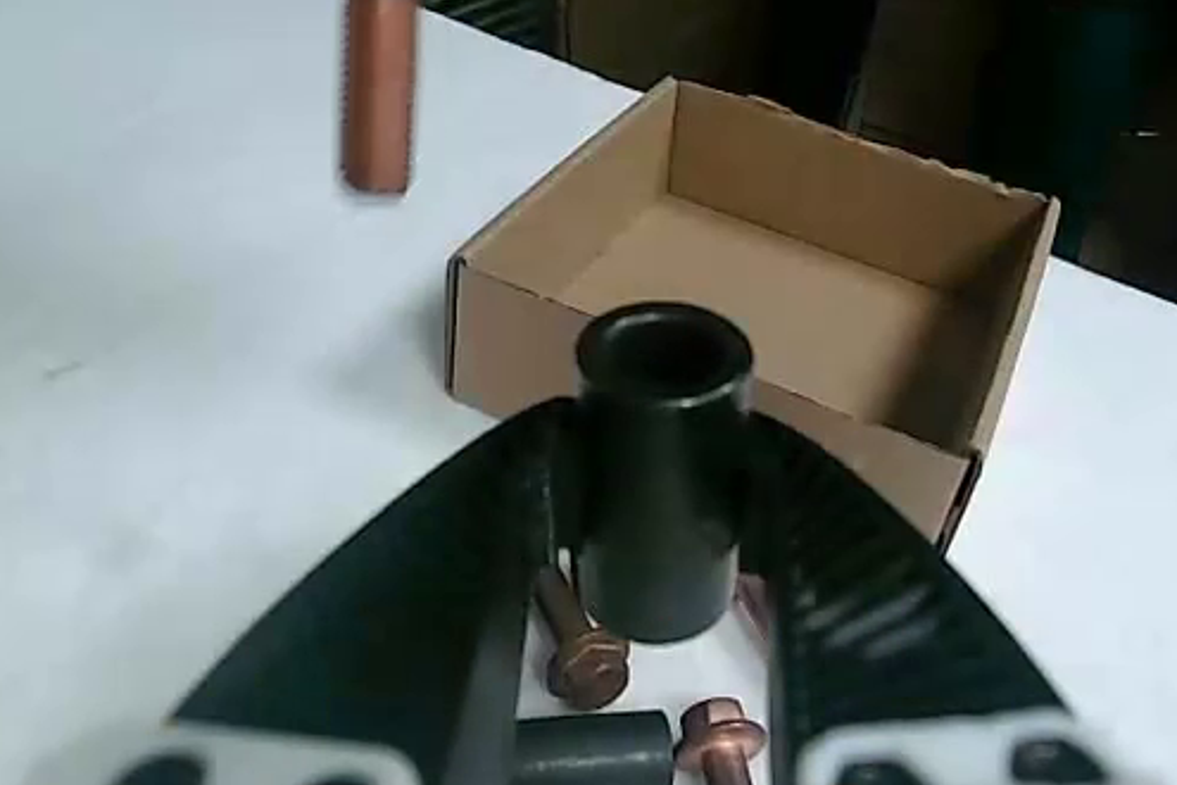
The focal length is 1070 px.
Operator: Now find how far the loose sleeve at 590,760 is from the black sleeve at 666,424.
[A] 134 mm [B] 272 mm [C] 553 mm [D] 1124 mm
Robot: [A]
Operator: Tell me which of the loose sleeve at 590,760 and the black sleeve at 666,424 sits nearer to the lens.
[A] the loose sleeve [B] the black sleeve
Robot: [B]
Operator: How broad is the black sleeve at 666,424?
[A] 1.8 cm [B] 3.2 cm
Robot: [A]
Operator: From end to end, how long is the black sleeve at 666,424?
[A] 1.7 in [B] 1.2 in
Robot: [A]
